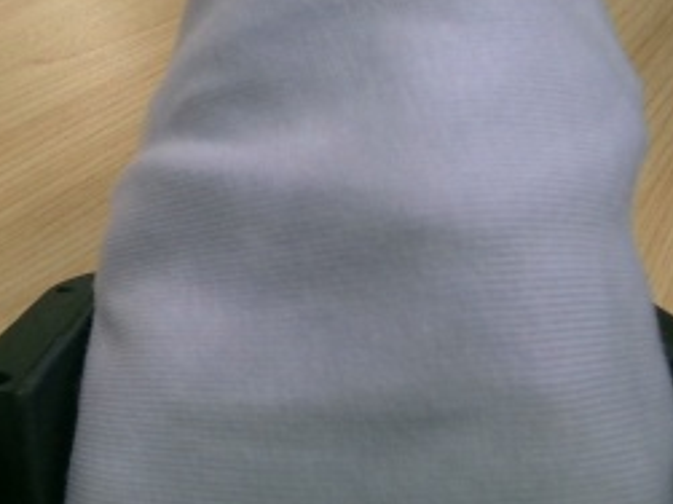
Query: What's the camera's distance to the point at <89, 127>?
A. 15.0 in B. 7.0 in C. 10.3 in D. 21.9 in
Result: B. 7.0 in
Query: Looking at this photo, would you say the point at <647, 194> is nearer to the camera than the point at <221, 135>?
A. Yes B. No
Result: B. No
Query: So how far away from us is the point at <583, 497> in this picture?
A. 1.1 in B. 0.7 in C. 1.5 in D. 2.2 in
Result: D. 2.2 in
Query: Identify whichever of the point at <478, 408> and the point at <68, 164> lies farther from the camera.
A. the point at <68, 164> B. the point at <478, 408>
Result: A. the point at <68, 164>
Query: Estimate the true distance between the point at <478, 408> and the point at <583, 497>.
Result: 0.5 in
